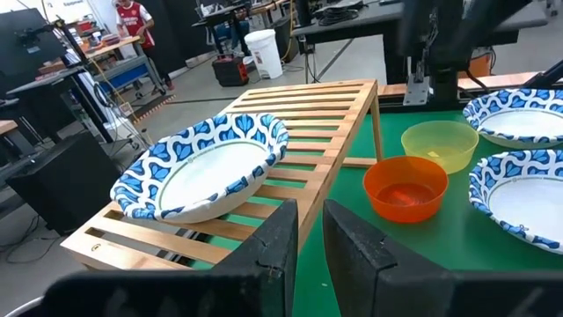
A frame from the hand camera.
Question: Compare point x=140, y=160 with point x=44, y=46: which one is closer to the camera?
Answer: The nearer one is point x=140, y=160.

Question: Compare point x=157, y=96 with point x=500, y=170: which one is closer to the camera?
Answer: The nearer one is point x=500, y=170.

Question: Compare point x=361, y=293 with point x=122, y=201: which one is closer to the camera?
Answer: The nearer one is point x=361, y=293.

